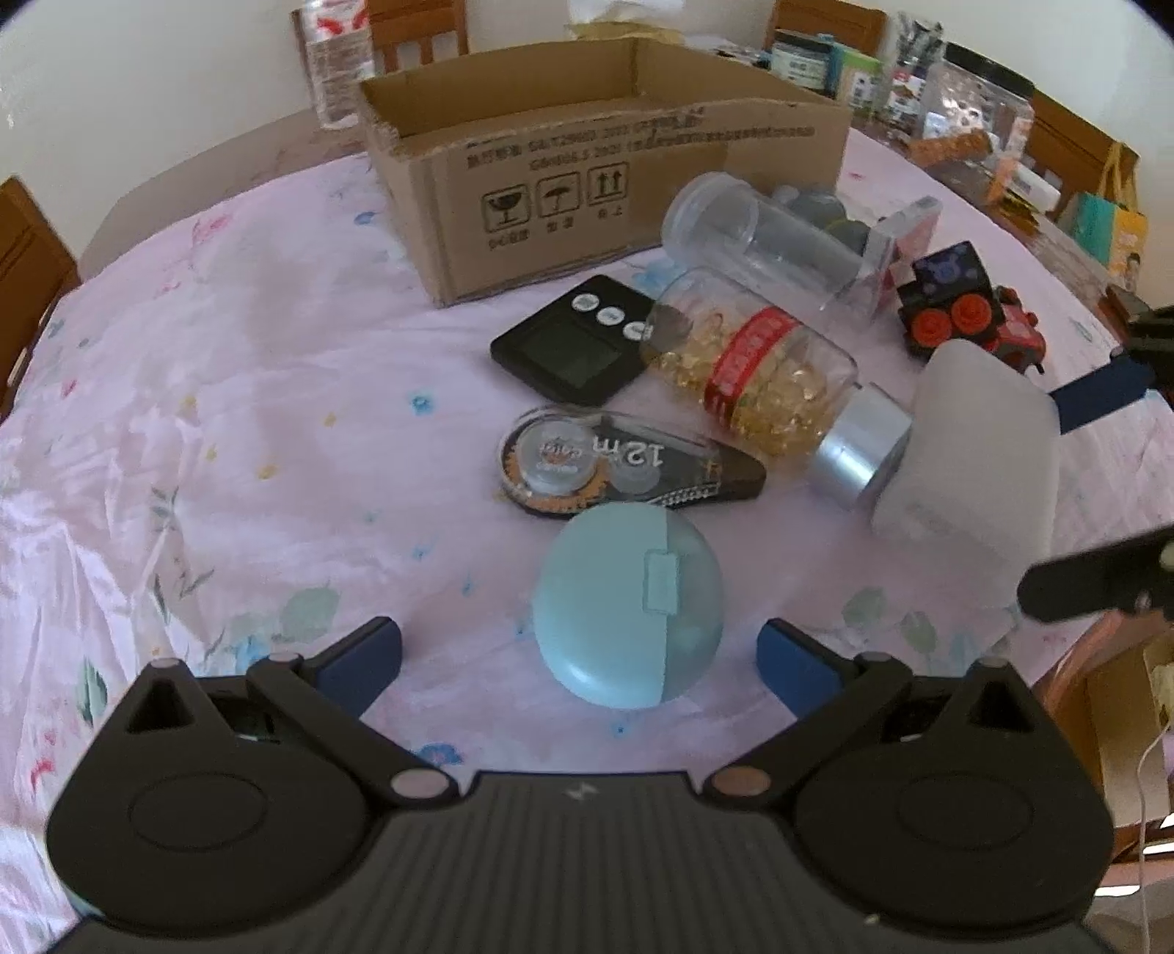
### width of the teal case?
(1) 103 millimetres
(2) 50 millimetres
(2)

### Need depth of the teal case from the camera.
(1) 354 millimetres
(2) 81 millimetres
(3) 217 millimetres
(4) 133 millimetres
(4)

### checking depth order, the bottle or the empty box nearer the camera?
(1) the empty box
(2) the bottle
(2)

